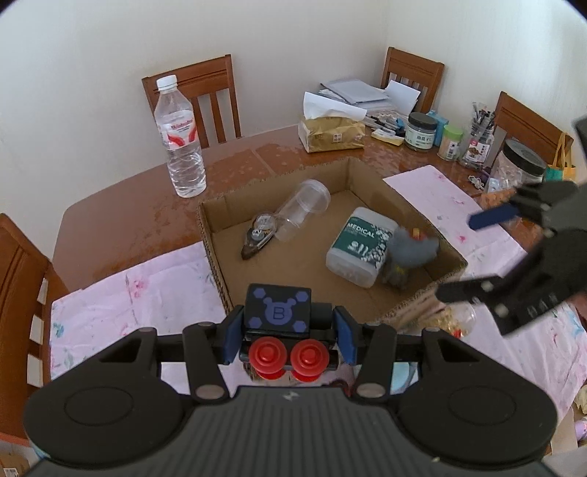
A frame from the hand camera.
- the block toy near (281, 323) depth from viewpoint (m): 0.131
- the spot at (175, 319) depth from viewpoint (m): 0.307
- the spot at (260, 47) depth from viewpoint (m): 0.996
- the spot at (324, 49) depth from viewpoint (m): 1.121
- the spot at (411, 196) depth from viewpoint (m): 0.451
